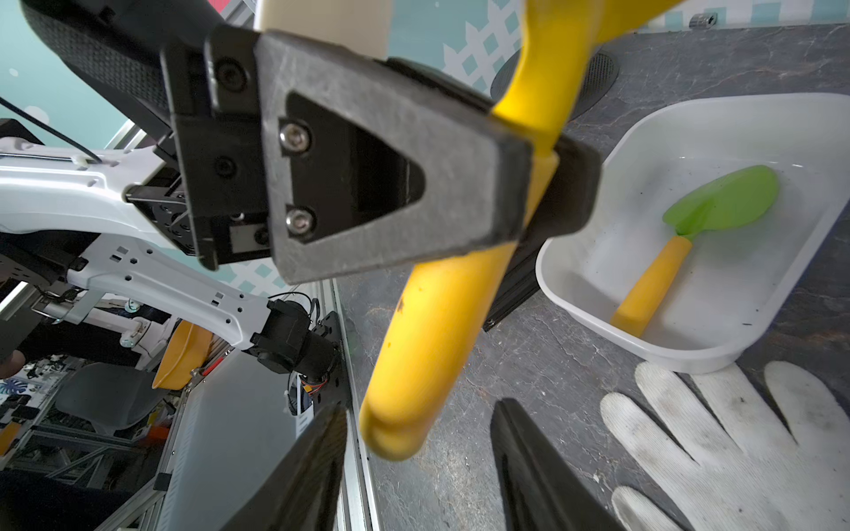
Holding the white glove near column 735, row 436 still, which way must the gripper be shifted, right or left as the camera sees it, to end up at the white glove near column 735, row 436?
Right

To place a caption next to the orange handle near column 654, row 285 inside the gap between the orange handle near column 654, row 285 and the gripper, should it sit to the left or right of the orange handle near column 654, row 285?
Left

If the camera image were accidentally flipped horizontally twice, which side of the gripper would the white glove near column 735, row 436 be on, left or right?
Right

